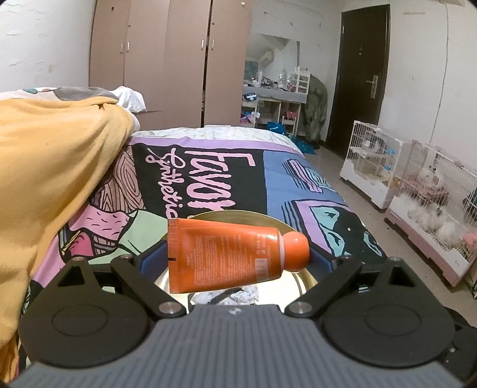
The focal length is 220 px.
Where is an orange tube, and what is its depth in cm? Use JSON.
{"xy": [211, 255], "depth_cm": 11.7}
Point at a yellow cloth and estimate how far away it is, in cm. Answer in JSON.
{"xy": [58, 147], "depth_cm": 37.9}
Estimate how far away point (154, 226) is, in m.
0.469
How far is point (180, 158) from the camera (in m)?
0.746
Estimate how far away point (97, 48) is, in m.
1.546
